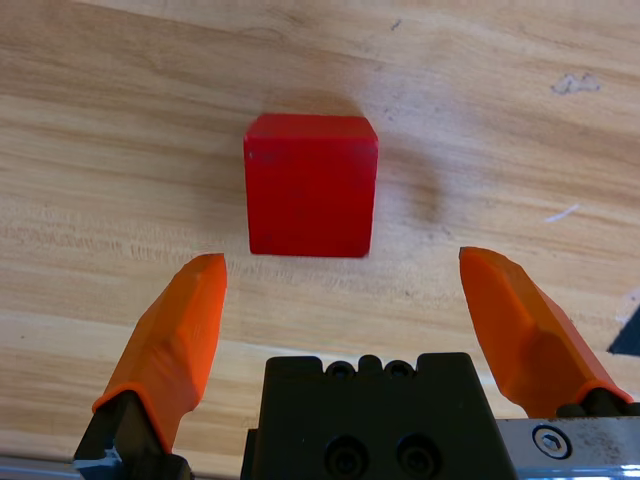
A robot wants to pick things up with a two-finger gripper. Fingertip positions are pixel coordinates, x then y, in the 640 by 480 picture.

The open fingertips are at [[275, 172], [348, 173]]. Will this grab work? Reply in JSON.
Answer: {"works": false, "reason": "too_narrow"}

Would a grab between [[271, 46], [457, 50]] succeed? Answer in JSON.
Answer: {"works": false, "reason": "misses"}

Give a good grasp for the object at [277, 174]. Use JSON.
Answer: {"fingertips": [[230, 172], [393, 173]]}

